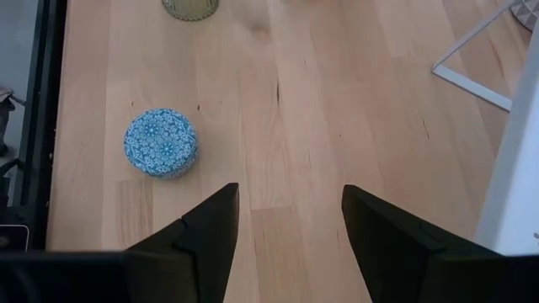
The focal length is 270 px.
The blue holder is roughly 2.5 inches across.
Seen from the camera, the blue holder lies at a depth of 9.5 inches.
